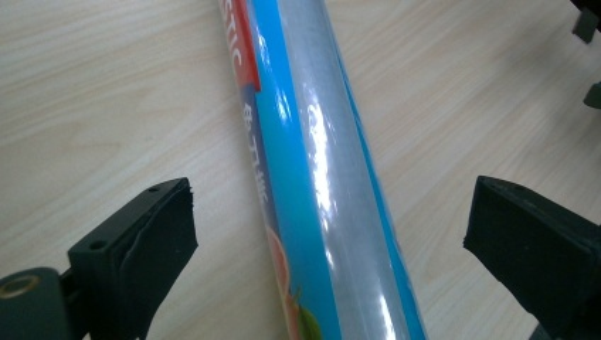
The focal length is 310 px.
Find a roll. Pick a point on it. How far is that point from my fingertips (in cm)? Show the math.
Where the fingertips would meet: at (326, 190), depth ≈ 11.4 cm
Roll: at (312, 176), depth ≈ 12.7 cm
Ahead = object depth - fingertip depth = 12.7 - 11.4 = 1.3 cm
Right of the fingertips ≈ -0.5 cm
Down from the fingertips ≈ -0.5 cm
Straight-line distance = √(ahead² + right² + down²) = √(1.3² + (-0.5)² + (-0.5)²) = 1.5 cm
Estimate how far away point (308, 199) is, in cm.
12.5
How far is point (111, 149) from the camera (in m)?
0.16
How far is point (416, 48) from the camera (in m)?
0.24
